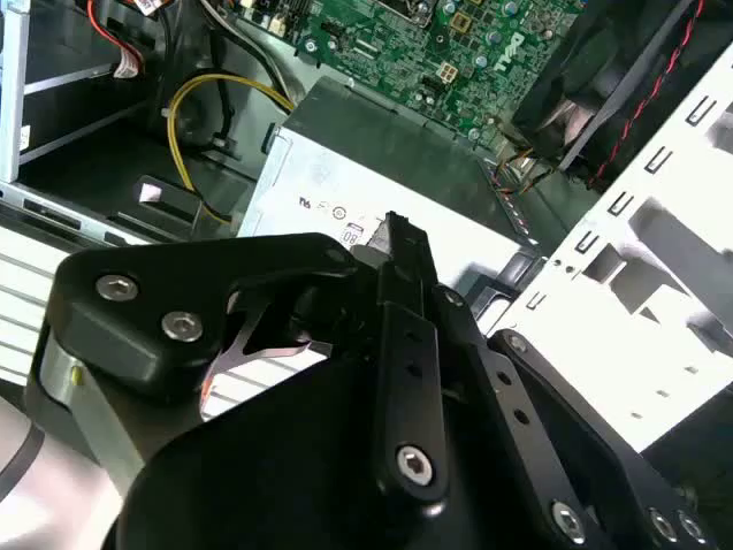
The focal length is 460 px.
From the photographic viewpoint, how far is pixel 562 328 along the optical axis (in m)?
0.449

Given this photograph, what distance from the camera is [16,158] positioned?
211 mm

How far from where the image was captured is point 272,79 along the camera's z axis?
31.3 cm

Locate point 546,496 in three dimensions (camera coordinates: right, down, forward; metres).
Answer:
(0.027, 0.034, 0.069)

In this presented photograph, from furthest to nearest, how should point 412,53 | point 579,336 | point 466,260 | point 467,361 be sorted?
point 579,336
point 412,53
point 466,260
point 467,361

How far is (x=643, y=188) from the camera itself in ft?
0.632

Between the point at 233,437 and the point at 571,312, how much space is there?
430mm

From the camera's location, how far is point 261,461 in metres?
0.065

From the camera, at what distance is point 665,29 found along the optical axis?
0.172m

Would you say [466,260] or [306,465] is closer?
[306,465]

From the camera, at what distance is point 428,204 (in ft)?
0.710

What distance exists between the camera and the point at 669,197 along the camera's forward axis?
14.40 inches

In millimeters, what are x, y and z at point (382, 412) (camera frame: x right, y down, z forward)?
(3, 22, 72)

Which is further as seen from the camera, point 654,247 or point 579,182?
point 654,247

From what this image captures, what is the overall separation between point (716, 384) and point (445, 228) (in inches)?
17.61

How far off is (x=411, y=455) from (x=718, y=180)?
1.343 ft

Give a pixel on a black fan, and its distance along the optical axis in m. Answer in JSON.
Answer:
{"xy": [586, 81], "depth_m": 0.216}

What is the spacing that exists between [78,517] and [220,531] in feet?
1.507
